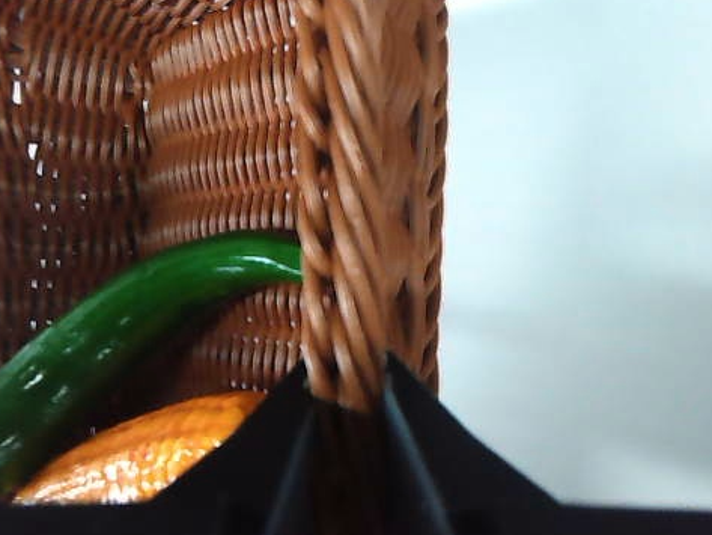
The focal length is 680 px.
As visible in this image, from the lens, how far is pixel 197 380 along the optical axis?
0.23m

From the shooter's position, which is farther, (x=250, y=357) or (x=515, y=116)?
(x=515, y=116)

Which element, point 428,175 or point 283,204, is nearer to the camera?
point 428,175

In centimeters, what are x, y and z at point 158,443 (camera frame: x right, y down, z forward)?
(-5.1, 4.5, 17.7)

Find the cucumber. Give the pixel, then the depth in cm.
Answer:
(104, 341), 20.0 cm

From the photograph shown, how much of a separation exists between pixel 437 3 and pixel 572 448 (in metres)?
0.19

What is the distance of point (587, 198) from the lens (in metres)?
0.29

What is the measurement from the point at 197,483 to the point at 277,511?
0.01m

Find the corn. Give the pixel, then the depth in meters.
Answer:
(143, 457), 0.177 meters

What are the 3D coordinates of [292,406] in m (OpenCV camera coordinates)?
(-0.010, 0.022, 0.107)

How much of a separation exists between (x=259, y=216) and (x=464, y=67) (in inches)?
7.20

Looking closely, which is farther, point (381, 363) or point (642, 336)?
point (642, 336)

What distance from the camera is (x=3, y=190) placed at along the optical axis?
9.11 inches

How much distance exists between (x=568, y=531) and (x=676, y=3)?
30.1 centimetres

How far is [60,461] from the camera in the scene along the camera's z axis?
0.19 m

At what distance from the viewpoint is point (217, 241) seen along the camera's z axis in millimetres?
206

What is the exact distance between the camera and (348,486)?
0.370 feet

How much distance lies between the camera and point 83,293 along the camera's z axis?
0.813 feet

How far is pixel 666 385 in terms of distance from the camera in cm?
25.6
